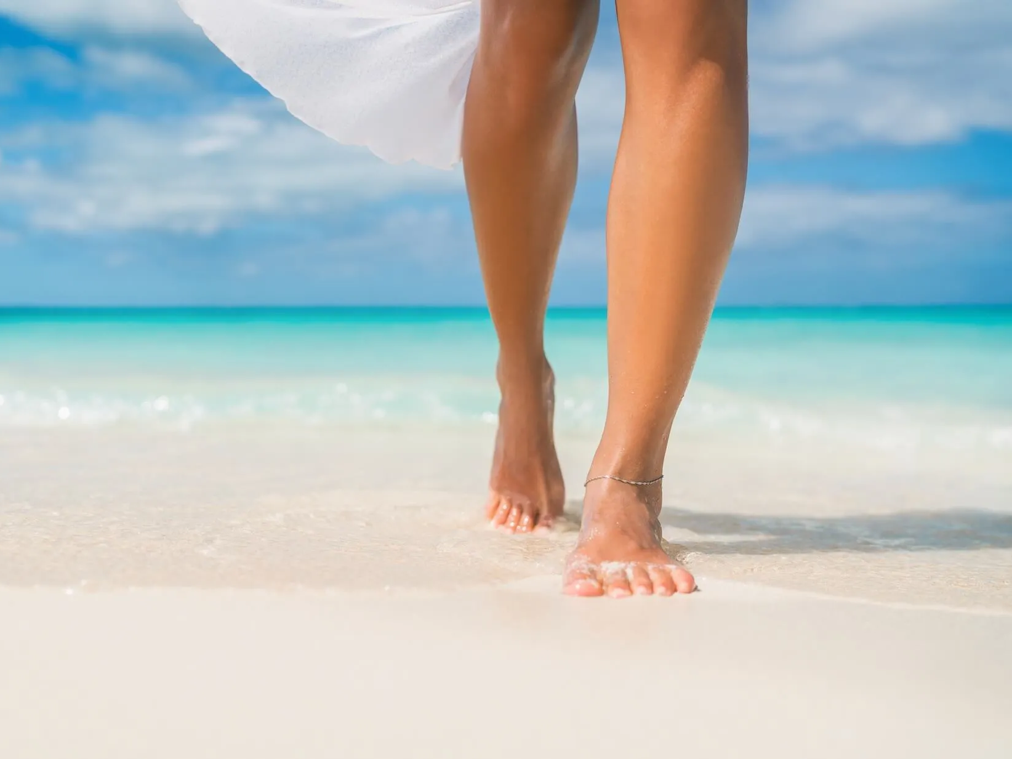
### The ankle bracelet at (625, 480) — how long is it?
0.07 metres

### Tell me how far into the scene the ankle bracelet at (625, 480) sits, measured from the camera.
1.52 metres

